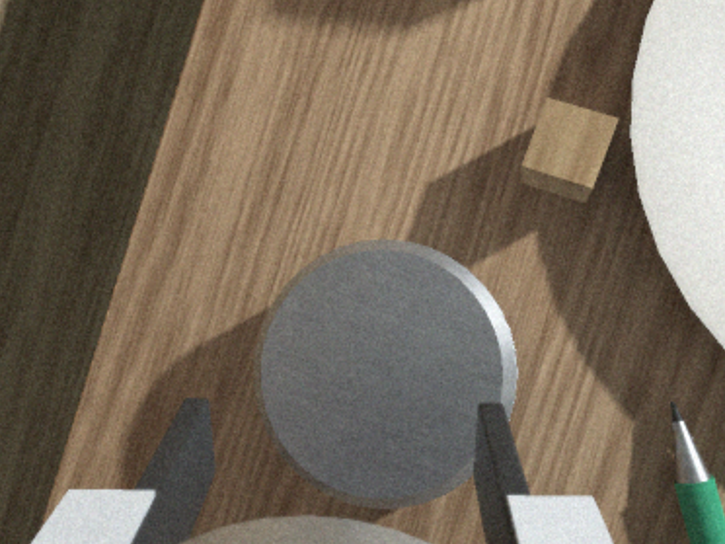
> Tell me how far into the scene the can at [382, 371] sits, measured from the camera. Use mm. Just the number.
208
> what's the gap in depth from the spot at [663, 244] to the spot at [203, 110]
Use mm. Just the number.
61
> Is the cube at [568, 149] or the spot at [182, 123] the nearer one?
cube at [568, 149]
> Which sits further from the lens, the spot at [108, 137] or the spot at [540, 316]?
spot at [108, 137]
